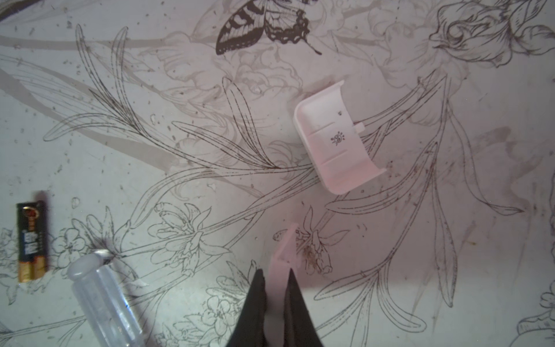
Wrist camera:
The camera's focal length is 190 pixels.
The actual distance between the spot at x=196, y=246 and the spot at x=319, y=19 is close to 0.155m.
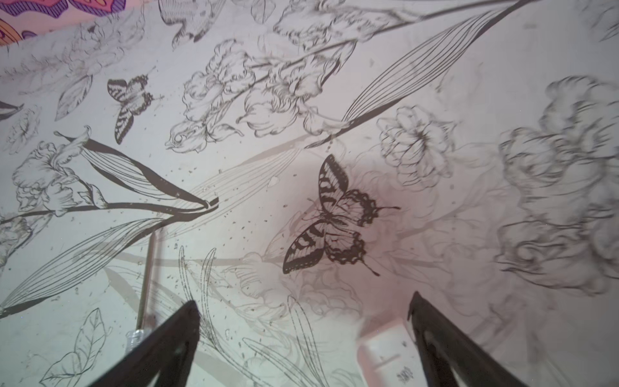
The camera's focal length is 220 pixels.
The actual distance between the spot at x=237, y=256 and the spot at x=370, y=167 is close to 0.121m.
